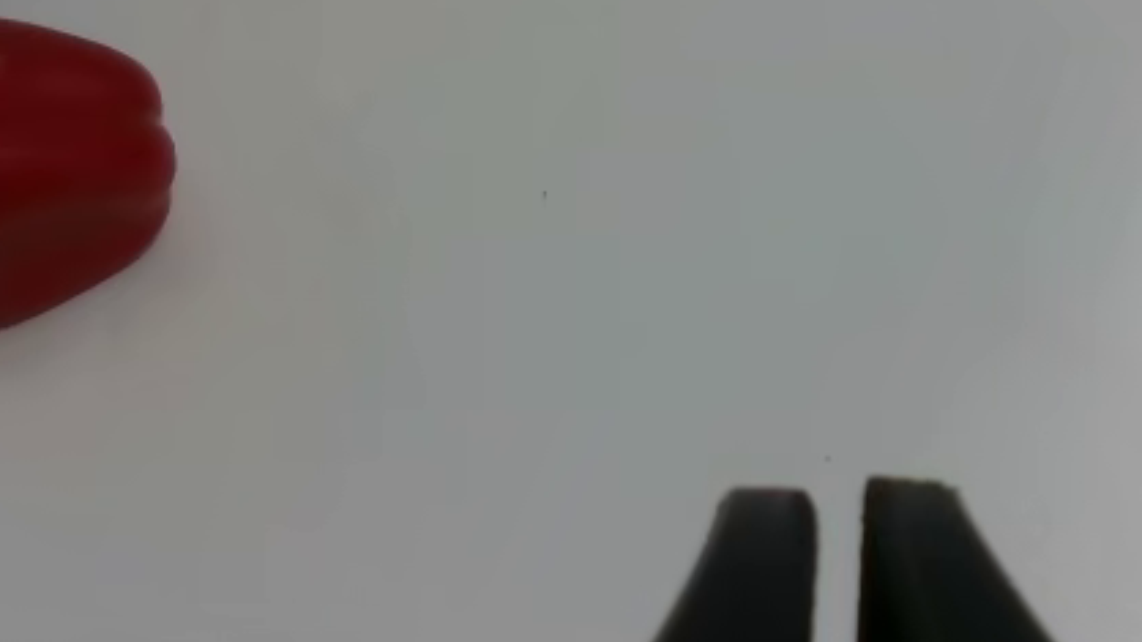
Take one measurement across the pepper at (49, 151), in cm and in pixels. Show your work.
Physical span ≈ 7.0 cm
Endpoints: (49, 28), (49, 310)
Apparent span = 310 - 28 = 282 px
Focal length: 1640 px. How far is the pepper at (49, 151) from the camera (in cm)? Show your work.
Distance = focal length · physical span / apparent span = 1640 · 7.0 / 282 = 40.7 cm
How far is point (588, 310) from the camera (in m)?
0.432
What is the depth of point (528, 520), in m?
0.391
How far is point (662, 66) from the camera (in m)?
0.491
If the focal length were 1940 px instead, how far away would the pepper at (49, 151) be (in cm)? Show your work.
Distance = focal length · physical span / apparent span = 1940 · 7.0 / 282 = 48.2 cm
